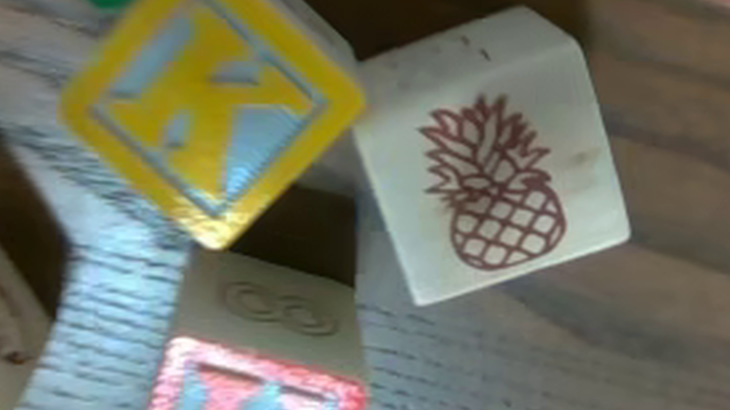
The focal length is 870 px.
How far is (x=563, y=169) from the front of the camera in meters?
0.12

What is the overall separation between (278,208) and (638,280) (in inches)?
2.49

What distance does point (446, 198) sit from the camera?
116mm

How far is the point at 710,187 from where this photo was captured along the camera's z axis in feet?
0.50

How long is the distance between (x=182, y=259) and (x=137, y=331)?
17 mm

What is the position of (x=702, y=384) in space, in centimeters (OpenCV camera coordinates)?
(5.9, 3.2, 16.8)

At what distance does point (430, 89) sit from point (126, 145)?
4.0 cm

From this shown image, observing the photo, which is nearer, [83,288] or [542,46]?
[542,46]

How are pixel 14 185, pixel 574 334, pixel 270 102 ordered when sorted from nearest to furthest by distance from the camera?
pixel 270 102 < pixel 14 185 < pixel 574 334

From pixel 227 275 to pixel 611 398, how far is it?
0.07 m

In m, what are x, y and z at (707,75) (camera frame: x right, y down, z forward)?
(0.053, -0.021, 0.146)

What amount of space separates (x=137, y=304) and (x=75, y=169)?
27 mm

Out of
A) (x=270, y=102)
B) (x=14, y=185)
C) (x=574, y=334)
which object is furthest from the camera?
(x=574, y=334)

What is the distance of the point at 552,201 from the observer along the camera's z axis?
0.387 ft

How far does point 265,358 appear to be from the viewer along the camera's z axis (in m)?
0.12

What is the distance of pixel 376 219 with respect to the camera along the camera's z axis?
0.491 feet

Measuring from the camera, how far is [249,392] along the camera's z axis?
12.5 centimetres

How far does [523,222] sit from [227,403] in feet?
0.16

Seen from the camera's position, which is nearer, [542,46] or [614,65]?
[542,46]

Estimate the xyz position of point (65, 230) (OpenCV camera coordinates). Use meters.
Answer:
(-0.052, 0.005, 0.146)

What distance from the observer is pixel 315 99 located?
0.11 metres

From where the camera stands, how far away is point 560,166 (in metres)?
0.12
